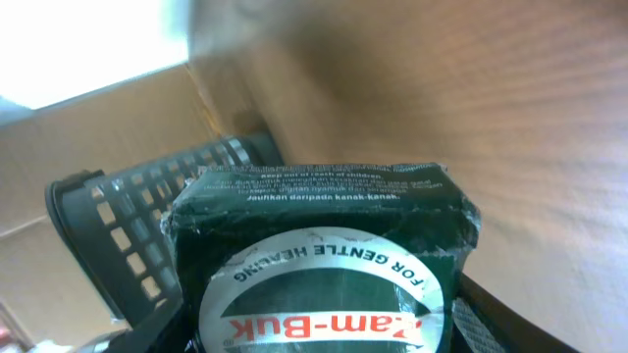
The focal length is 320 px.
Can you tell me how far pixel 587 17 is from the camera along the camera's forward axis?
0.109 m

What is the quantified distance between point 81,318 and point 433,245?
37.76 inches

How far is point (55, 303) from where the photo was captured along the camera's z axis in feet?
2.444

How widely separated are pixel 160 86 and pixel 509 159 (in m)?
0.883

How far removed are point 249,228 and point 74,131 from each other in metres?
0.952

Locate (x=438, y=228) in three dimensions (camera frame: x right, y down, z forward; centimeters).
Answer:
(2.5, 1.1, 6.4)

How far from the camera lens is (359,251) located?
64mm

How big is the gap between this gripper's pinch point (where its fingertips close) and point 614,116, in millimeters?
127

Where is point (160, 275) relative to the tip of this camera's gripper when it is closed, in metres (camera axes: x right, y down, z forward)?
(-0.192, 0.092, 0.308)

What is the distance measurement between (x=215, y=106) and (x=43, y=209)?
1.658ft

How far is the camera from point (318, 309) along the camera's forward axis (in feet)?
0.224

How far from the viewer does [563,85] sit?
125 mm

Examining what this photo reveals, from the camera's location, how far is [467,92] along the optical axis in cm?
16.3

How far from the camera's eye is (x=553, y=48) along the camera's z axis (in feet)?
0.397

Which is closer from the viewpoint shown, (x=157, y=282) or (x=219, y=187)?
(x=219, y=187)

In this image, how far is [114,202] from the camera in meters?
0.393

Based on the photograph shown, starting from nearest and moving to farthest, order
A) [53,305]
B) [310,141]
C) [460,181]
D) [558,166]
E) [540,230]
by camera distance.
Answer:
[558,166] → [540,230] → [460,181] → [310,141] → [53,305]

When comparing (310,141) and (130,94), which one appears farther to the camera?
(130,94)

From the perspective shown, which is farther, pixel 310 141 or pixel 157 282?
pixel 157 282

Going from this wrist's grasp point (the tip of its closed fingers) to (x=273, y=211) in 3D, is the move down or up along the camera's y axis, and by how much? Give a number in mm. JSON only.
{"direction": "up", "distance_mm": 28}

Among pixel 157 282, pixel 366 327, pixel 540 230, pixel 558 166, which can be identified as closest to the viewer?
pixel 366 327

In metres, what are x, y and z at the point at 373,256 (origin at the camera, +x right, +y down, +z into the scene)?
(0.013, 0.017, 0.065)

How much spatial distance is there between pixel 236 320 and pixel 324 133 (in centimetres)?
26.9

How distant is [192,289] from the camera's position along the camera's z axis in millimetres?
67

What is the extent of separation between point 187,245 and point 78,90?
95.4 centimetres

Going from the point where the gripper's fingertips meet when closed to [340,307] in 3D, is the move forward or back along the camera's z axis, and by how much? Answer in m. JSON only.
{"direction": "back", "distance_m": 0.027}

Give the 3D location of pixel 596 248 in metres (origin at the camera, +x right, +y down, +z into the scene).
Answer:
(0.131, 0.034, 0.145)
